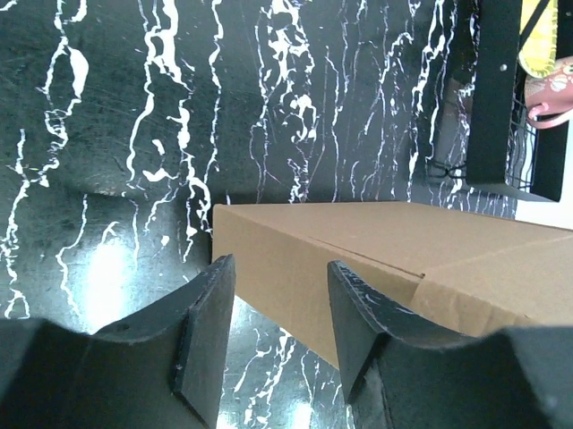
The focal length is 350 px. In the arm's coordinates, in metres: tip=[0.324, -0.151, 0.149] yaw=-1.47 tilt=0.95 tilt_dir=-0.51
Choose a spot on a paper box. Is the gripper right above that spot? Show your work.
Paper box: at (476, 273)
Spot straight below the gripper: (166, 223)
Gap right in the image: about 0.059 m
Gap up in the image: about -0.002 m
Image right, in the arm's axes = (cos(yaw), sin(yaw)) = (cos(-1.47), sin(-1.47)) = (0.101, -0.995)
Image up, in the arm's axes = (-sin(yaw), cos(yaw)) = (0.995, 0.101)
Move = gap right * image right + gap up * image up = 0.059 * (0.101, -0.995) + (-0.002) * (0.995, 0.101) = (0.004, -0.059) m
New position = tip + move = (0.324, -0.151) + (0.004, -0.059) = (0.328, -0.210) m
Distance to move = sqrt(0.004^2 + (-0.059)^2) = 0.059 m
Lined up (within 0.02 m)? 0.059 >= 0.02, so no
